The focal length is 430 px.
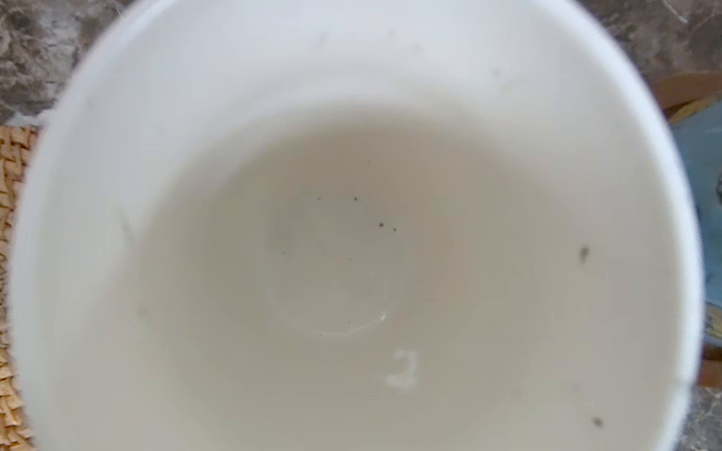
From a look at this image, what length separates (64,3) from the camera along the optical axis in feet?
0.497

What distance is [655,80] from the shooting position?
6.97 inches

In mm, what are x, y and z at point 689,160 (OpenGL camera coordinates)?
(101, 19, -138)

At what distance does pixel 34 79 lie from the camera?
0.149 m

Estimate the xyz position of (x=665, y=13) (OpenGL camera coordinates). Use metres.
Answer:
(0.121, 0.079, -0.179)

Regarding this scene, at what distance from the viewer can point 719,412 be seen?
0.573 ft

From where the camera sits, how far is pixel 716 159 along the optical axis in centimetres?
12.7

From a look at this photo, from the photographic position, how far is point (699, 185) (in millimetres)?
131

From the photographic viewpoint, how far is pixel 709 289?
133 millimetres

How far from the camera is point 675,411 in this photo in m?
0.053

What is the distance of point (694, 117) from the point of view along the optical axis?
14.7 cm

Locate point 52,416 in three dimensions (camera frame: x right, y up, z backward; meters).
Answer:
(-0.034, -0.020, -0.045)
